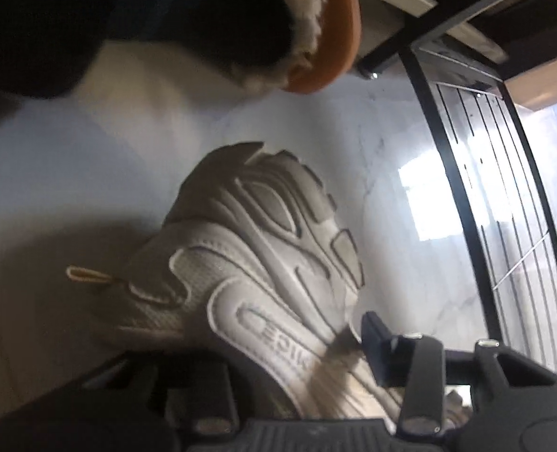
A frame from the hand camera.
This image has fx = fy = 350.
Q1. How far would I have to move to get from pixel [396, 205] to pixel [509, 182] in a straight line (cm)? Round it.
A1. Approximately 33 cm.

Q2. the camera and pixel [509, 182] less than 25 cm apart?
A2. No

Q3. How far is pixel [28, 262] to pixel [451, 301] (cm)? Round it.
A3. ~36 cm

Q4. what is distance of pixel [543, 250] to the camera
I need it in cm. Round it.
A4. That's 49 cm.

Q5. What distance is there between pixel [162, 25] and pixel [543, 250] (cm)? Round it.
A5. Just about 64 cm.

